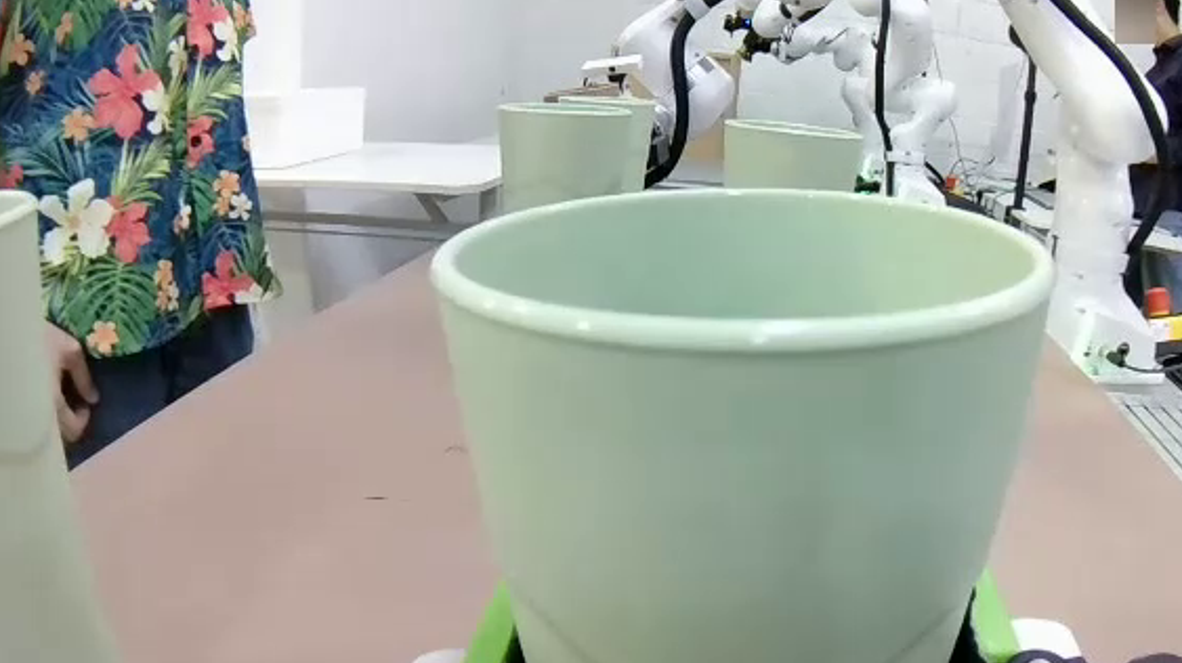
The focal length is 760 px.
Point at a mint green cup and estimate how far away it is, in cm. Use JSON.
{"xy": [565, 150], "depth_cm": 45.6}
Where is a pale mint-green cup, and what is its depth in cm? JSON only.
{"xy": [742, 403], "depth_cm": 6.5}
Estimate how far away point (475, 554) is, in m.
0.296
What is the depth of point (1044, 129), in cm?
296.0
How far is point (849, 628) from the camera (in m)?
0.078
